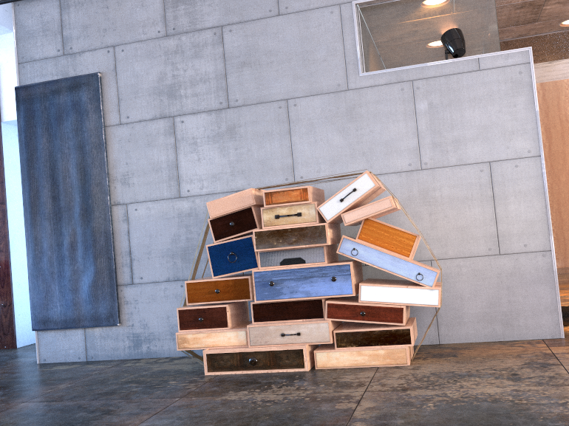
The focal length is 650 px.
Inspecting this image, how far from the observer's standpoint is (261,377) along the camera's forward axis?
4.31 metres

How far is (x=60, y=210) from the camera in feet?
18.9

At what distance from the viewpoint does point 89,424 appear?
347 centimetres

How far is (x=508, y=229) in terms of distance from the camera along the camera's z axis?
4.86 metres

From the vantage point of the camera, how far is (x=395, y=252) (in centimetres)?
439

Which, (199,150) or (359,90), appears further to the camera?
(199,150)

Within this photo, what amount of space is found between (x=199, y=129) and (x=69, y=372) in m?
2.23

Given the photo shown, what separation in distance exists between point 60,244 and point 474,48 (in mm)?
3829

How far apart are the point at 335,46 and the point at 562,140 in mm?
5483

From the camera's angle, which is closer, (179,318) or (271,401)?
(271,401)

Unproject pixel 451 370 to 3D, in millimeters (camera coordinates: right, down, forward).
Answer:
(1023, 961, 4007)

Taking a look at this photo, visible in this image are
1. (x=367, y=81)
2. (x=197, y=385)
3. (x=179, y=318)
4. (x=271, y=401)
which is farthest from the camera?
(x=367, y=81)

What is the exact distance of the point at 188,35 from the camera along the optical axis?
554 cm

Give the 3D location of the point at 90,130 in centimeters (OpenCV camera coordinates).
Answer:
(-170, -72, 571)

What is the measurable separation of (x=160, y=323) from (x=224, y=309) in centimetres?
108

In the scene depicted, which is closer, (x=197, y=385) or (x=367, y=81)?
(x=197, y=385)

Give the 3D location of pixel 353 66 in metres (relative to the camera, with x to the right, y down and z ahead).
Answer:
(0.55, -1.16, 5.18)

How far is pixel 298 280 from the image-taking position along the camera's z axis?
4.49 meters

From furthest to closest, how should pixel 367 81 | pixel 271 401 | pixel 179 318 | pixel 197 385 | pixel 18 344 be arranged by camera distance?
1. pixel 18 344
2. pixel 367 81
3. pixel 179 318
4. pixel 197 385
5. pixel 271 401

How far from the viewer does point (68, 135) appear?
5.76 m

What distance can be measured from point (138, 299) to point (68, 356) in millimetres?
852

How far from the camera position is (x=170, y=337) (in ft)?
18.1

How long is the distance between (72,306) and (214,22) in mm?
2737
